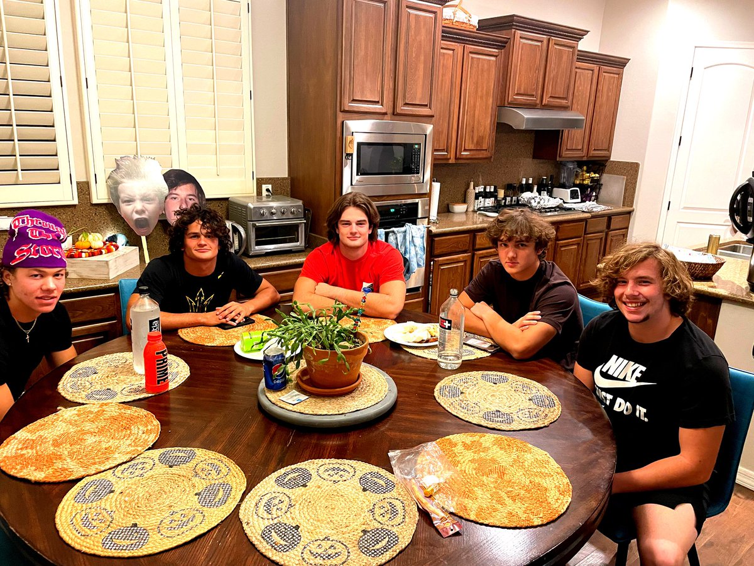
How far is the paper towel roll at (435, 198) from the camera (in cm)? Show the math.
Opposite edges: (436, 180), (432, 223)
Physical span ~ 34.6 cm
Span in the image = sqrt((436 - 432)**2 + (223 - 180)**2) = 43 px
Focal length ~ 530 px
Distance = focal length * physical span / span in the image = 530 * 34.6 / 43 = 426.5 cm
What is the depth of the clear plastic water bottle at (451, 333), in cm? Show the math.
Opposite edges: (453, 288), (449, 369)
Physical span ~ 26.9 cm
Span in the image = sqrt((453 - 449)**2 + (369 - 288)**2) = 81 px
Distance = focal length * physical span / span in the image = 530 * 26.9 / 81 = 176.0 cm
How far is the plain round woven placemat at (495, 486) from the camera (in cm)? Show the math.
Opposite edges: (436, 441), (570, 502)
Physical span ~ 31.8 cm
Span in the image = sqrt((570 - 436)**2 + (502 - 441)**2) = 147 px
Distance = focal length * physical span / span in the image = 530 * 31.8 / 147 = 114.7 cm
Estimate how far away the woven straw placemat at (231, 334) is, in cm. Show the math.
Opposite edges: (186, 341), (274, 323)
Physical span ~ 32.9 cm
Span in the image = sqrt((274 - 186)**2 + (341 - 323)**2) = 90 px
Distance = focal length * physical span / span in the image = 530 * 32.9 / 90 = 193.7 cm
